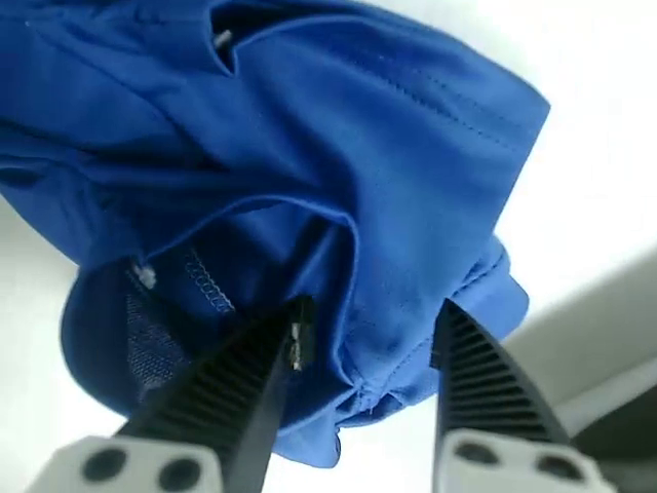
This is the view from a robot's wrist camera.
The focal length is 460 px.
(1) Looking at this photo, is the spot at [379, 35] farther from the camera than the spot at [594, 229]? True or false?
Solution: False
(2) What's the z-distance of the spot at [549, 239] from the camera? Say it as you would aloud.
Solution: Sixteen centimetres
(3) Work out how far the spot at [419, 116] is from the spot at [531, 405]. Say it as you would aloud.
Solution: Eight centimetres
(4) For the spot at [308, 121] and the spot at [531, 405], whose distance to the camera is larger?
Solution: The spot at [308, 121]
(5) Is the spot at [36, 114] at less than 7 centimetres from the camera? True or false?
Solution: False
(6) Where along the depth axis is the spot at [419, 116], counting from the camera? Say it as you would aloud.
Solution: Thirteen centimetres
